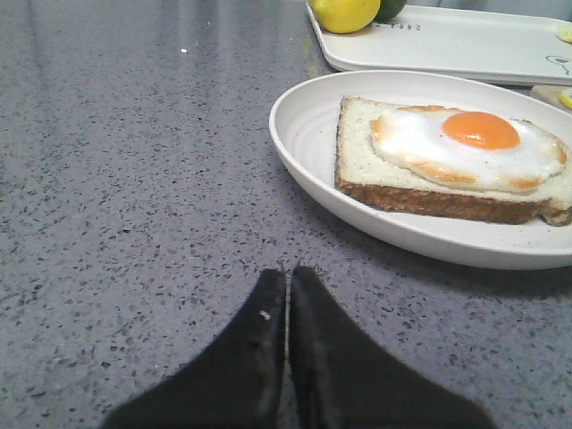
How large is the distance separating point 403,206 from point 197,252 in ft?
0.343

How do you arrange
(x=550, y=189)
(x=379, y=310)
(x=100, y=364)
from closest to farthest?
(x=100, y=364) < (x=379, y=310) < (x=550, y=189)

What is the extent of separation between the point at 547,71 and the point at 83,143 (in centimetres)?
43.2

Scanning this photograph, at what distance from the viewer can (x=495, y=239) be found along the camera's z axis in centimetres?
21.4

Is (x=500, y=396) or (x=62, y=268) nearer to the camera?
(x=500, y=396)

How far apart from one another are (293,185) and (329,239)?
48 millimetres

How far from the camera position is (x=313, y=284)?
0.108 meters

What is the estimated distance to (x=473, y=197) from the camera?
21.1 centimetres

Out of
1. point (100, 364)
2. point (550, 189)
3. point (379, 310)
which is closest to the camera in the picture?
point (100, 364)

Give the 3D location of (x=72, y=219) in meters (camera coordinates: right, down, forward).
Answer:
(-0.098, 0.011, 0.202)

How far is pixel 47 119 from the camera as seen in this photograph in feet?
0.917

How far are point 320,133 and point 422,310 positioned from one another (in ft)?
0.472

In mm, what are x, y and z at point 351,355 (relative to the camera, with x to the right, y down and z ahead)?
(11, 27, 75)

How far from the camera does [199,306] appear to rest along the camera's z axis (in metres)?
0.167

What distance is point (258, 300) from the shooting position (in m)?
0.101

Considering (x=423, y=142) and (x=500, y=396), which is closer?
(x=500, y=396)

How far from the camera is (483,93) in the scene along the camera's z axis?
1.031 ft

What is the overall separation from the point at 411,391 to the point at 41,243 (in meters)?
0.174

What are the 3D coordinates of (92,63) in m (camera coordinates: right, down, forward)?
(-0.162, -0.109, 0.367)

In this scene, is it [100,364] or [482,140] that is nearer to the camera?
[100,364]

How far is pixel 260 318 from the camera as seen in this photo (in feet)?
0.300

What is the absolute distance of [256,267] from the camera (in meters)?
0.186

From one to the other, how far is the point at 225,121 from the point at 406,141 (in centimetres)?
12.6
